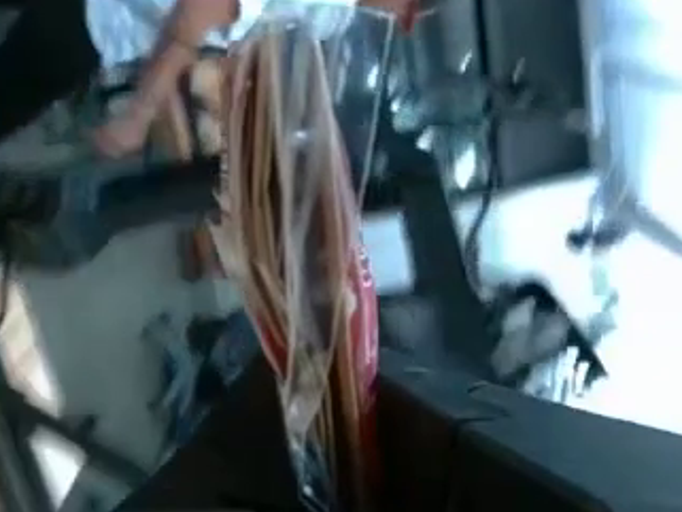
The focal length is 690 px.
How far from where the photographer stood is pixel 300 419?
0.080 meters

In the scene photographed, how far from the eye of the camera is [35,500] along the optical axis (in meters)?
0.700

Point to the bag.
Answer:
[296, 234]

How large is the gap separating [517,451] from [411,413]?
18 mm

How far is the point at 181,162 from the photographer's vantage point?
588 mm

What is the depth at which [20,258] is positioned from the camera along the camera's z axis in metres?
0.578

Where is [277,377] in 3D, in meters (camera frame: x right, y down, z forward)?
(-0.008, 0.016, 0.088)

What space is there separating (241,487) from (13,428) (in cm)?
71.4

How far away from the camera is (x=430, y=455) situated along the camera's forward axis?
0.073 m

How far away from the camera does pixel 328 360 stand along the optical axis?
0.087 meters

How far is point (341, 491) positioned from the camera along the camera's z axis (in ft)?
0.290

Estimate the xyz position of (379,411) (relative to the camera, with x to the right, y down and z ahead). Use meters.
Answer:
(0.004, 0.019, 0.085)

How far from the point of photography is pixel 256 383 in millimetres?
90
